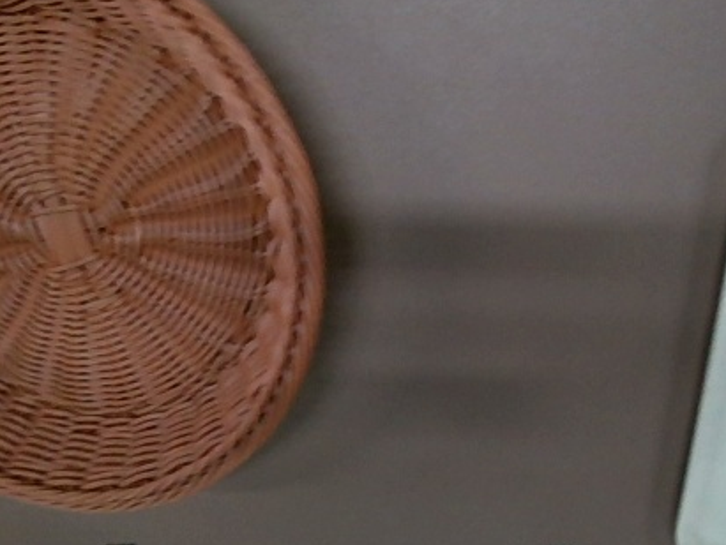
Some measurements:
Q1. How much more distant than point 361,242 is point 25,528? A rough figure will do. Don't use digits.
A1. Eight centimetres.

